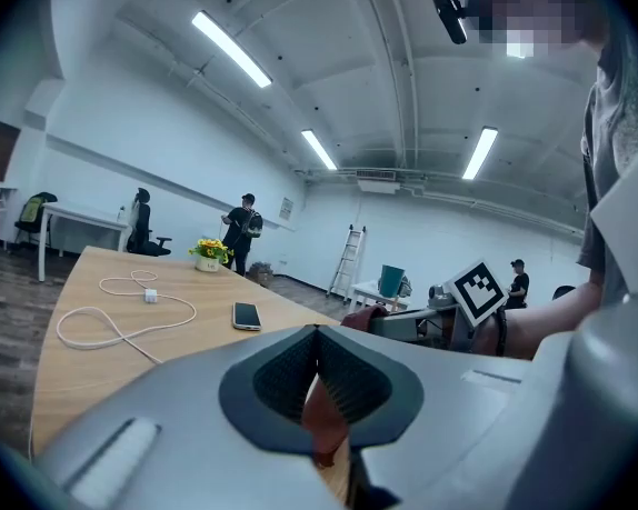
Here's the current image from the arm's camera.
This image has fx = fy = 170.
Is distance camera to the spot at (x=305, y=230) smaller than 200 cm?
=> no
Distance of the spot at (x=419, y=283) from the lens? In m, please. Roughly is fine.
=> It's roughly 3.47 m from the lens.
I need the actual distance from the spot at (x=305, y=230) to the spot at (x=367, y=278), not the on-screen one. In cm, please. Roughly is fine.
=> My estimate is 220 cm.
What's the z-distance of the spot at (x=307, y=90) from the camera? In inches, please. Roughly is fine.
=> Roughly 79 in from the viewpoint.
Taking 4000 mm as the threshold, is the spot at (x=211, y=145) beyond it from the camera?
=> no
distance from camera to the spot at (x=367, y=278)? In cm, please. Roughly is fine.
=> About 397 cm.
